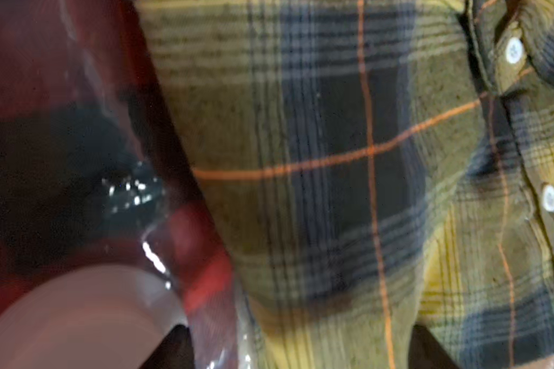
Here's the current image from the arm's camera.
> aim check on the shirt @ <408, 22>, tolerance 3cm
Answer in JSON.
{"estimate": false}
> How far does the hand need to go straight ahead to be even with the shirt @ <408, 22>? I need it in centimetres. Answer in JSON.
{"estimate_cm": 6.4}
